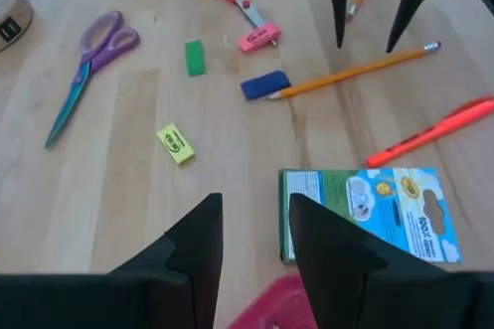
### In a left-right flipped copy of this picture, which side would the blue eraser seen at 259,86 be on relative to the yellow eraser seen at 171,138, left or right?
left

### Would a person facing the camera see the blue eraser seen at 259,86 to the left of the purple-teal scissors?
yes

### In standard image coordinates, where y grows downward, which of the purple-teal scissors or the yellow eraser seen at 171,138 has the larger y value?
the yellow eraser

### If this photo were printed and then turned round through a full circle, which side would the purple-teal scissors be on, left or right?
left

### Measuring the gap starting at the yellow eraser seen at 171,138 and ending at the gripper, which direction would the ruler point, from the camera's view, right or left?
right

